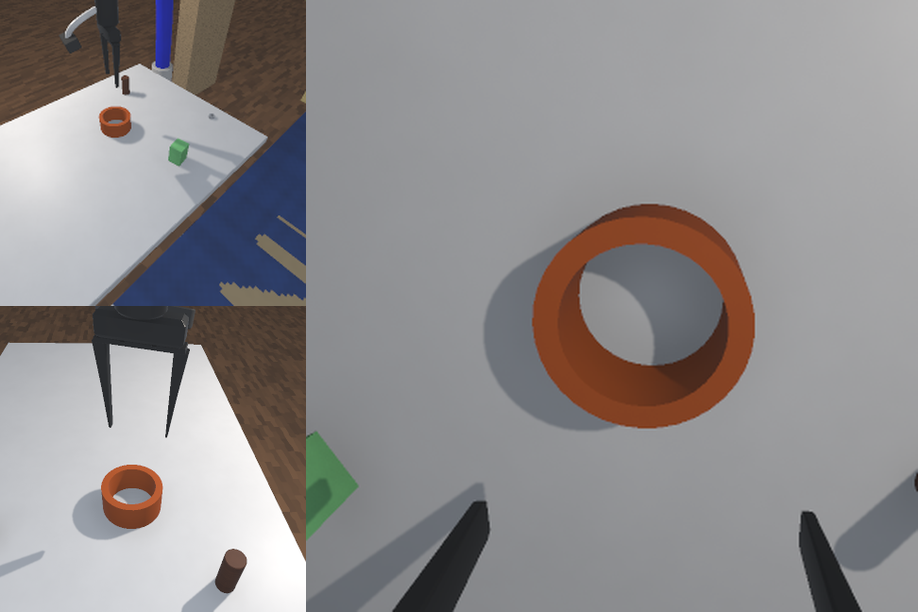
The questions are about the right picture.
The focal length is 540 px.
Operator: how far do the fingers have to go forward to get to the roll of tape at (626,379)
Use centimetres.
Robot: The fingertips would come level with the roll of tape at (626,379) after a forward move of 14 centimetres.
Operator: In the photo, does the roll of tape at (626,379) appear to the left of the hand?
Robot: Yep.
